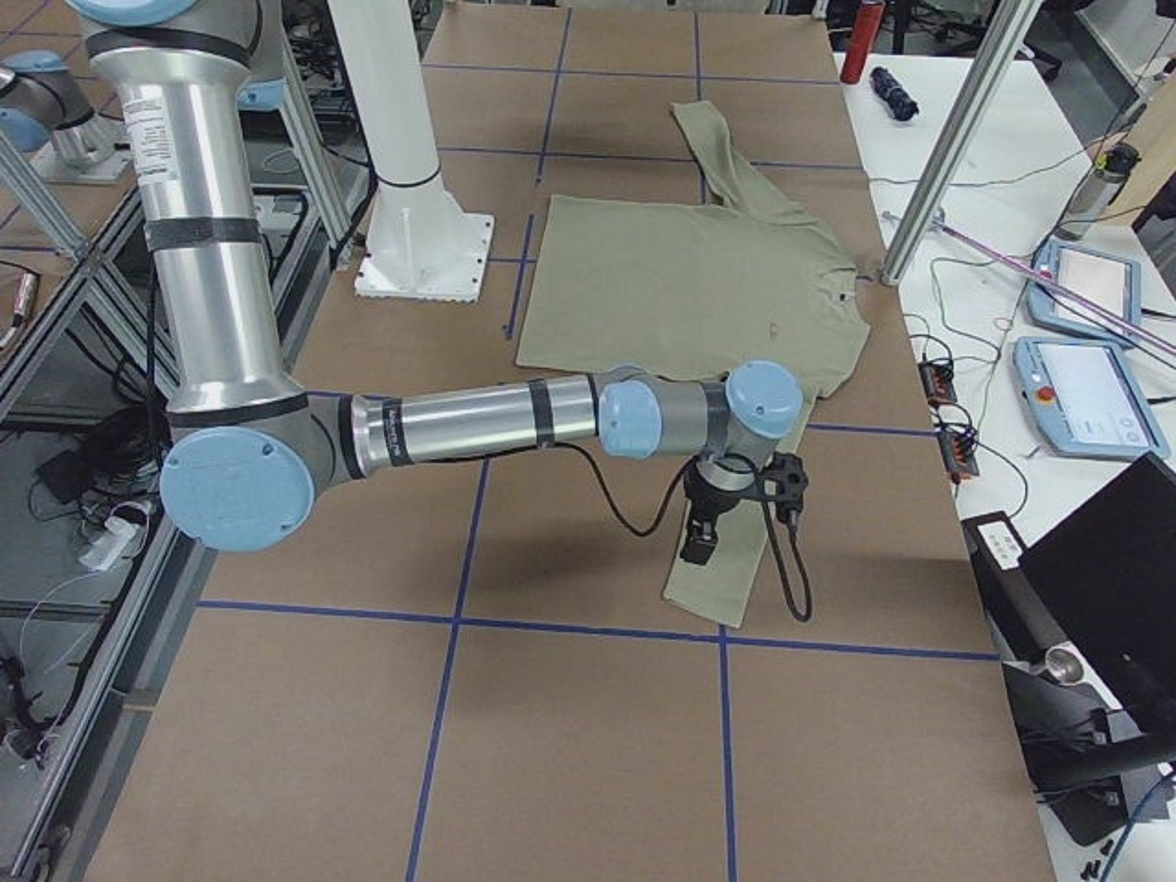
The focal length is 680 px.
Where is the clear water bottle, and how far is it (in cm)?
(1108, 173), 155.2 cm
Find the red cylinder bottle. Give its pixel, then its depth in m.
(864, 30), 1.979 m
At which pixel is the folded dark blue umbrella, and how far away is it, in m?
(901, 103), 1.970 m
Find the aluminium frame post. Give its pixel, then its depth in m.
(892, 261), 1.383 m
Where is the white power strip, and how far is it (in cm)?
(101, 554), 184.1 cm
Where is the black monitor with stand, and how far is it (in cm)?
(1083, 623), 92.6 cm
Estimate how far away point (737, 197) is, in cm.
159.7
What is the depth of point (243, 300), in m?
0.58
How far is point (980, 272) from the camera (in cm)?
162.6
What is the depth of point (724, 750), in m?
0.92
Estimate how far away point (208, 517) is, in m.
0.58
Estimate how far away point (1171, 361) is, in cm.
142.8
